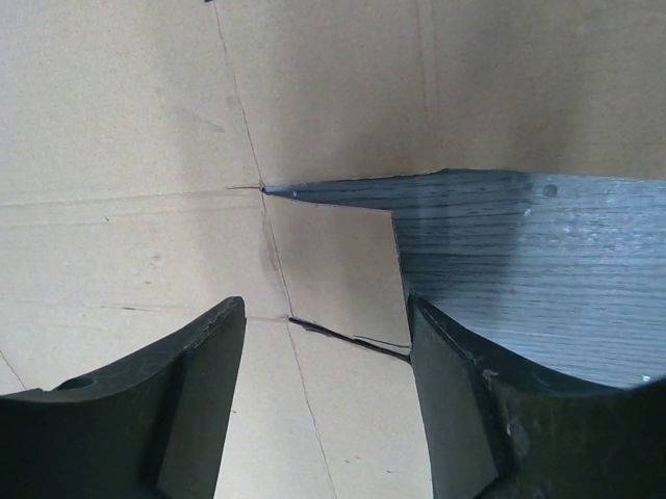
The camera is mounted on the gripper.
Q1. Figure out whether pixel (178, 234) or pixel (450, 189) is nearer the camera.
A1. pixel (450, 189)

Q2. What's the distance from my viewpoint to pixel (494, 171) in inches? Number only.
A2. 4.7

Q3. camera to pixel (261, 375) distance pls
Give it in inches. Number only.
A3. 7.9

